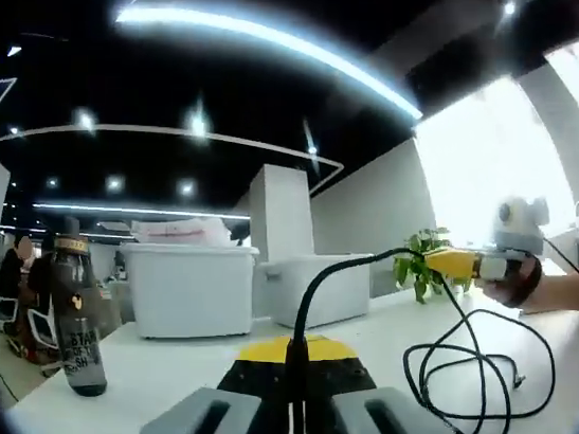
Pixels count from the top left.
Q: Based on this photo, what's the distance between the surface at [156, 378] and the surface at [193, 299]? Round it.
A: I get 32 cm.
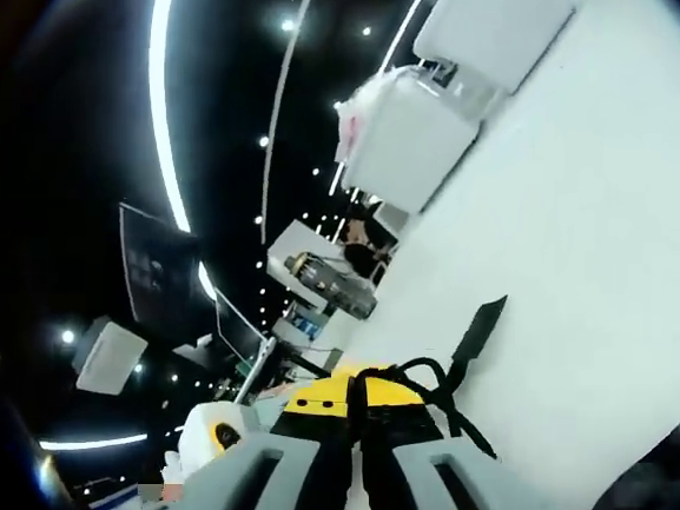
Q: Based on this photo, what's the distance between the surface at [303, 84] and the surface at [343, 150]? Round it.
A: I get 322 cm.
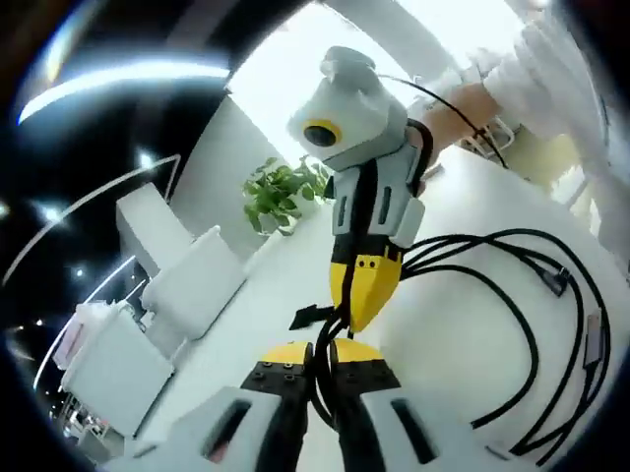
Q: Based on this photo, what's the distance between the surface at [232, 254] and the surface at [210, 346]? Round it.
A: I get 38 cm.
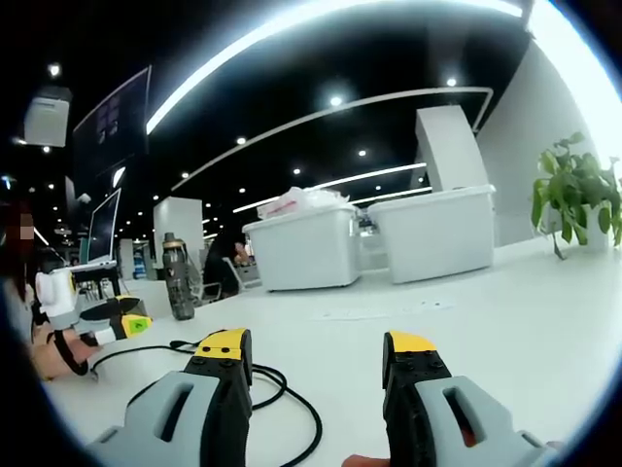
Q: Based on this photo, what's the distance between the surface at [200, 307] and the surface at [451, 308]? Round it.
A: I get 72 cm.
